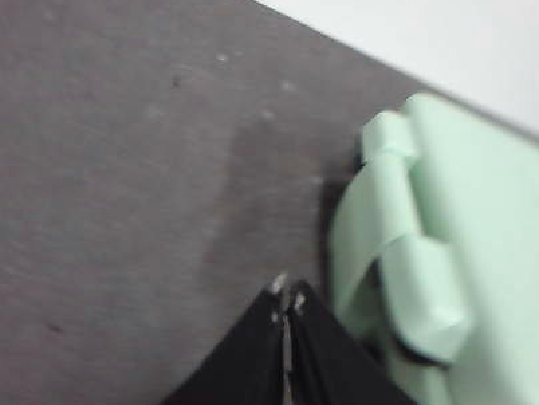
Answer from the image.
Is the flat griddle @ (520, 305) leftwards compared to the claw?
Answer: No.
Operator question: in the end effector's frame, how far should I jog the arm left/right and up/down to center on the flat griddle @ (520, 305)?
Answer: 9.2 cm to the right / 7.0 cm down.
